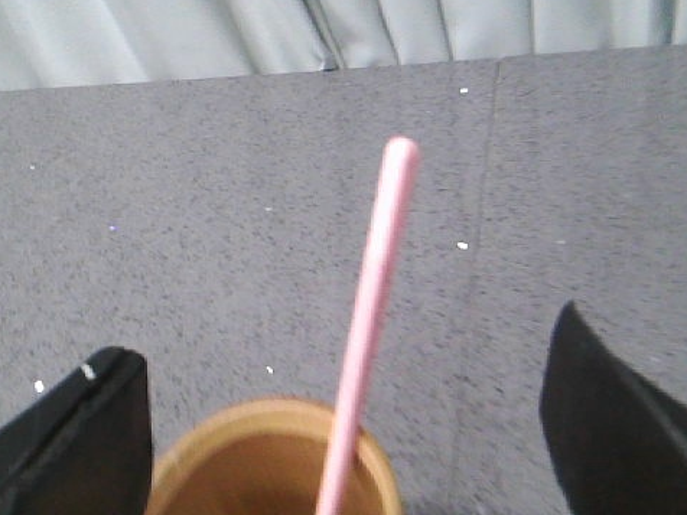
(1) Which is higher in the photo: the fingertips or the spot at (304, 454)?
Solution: the fingertips
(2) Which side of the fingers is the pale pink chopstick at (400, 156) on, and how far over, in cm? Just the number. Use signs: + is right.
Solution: 1.6
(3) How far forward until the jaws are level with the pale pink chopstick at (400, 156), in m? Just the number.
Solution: 0.083
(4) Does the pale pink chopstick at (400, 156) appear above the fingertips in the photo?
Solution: yes
